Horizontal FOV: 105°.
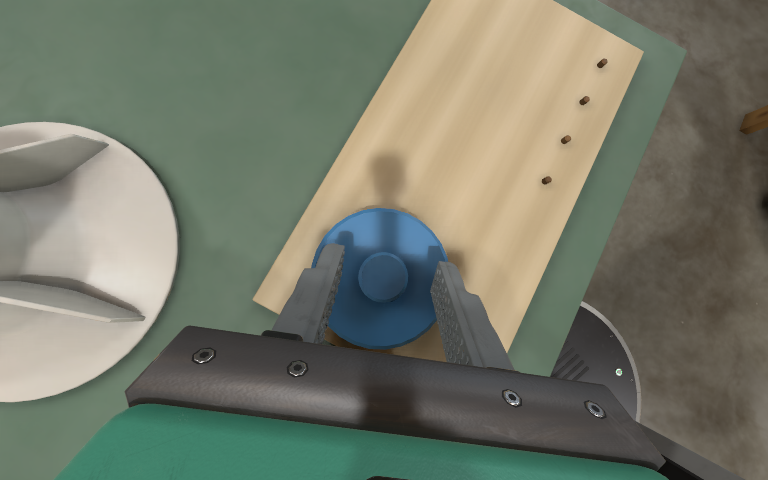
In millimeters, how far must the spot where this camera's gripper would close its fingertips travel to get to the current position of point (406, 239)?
48

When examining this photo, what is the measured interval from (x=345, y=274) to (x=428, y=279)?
0.057 m

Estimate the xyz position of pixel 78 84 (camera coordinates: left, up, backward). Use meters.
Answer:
(0.268, 0.136, -0.259)

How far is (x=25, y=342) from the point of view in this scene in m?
0.213

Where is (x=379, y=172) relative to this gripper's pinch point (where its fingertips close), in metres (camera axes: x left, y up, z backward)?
(0.007, 0.075, -0.097)

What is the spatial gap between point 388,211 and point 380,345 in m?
0.092

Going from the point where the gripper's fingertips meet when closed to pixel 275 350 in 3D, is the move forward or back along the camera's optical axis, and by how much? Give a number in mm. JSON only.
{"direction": "back", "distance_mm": 94}

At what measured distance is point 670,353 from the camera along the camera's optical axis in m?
1.156

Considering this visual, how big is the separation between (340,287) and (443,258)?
0.243 ft

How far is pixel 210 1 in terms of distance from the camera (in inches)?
10.91

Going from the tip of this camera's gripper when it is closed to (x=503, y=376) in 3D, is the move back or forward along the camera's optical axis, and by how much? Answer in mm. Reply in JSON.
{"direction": "back", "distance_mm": 89}

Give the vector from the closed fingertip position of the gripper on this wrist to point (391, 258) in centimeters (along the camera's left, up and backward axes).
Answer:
(-0.2, 0.4, -2.5)

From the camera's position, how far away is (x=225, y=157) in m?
0.261

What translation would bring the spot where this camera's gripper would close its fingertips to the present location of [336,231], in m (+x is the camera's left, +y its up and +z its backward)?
(0.036, 0.022, -0.040)

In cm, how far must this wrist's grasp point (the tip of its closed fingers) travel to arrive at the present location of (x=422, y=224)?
5.9

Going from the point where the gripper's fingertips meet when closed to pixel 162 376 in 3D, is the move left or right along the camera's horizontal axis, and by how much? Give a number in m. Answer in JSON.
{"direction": "left", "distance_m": 0.047}

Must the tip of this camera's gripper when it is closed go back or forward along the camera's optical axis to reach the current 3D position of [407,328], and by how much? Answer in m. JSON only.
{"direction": "forward", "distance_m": 0.036}

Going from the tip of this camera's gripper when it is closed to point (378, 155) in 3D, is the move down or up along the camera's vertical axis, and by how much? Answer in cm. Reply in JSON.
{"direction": "up", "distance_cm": 9.1}

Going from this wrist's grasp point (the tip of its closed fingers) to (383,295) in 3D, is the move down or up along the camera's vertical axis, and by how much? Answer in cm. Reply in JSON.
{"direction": "down", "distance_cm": 1.9}

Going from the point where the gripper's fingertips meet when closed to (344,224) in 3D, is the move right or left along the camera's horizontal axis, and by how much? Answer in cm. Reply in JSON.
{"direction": "left", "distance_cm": 3.0}
